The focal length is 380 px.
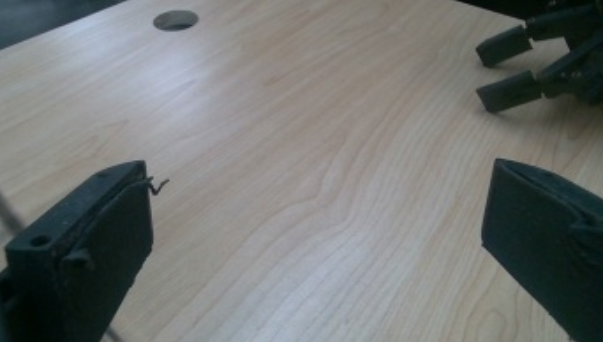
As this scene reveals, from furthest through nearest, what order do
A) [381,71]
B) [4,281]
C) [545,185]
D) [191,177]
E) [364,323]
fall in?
[381,71] > [191,177] > [364,323] > [545,185] > [4,281]

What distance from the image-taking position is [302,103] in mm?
319

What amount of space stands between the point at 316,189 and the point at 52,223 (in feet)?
0.663

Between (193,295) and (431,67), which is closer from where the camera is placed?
(193,295)

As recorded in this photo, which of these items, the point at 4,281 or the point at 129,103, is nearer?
the point at 4,281

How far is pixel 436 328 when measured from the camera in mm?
202

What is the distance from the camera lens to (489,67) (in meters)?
0.367

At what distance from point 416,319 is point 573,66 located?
21.0 cm

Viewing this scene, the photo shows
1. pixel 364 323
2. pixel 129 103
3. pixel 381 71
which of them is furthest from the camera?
pixel 381 71

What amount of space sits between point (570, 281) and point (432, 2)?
1.501ft

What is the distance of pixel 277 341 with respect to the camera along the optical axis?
0.192 m

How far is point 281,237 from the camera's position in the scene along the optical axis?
9.16 inches

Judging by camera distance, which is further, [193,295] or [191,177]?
[191,177]

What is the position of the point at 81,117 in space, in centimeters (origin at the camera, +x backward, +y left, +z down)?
(-29.4, 17.7, -4.3)

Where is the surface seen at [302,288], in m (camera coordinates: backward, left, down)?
(-0.212, 0.000, 0.064)

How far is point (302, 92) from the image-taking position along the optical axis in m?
0.329

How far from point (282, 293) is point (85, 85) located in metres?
0.256

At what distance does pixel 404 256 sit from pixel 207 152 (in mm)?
151

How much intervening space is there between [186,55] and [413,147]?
0.228m

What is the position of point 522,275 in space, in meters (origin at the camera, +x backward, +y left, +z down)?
(-0.086, -0.047, 0.023)

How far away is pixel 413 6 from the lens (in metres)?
0.450

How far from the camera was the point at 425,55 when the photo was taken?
37.8cm

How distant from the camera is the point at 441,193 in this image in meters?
0.262
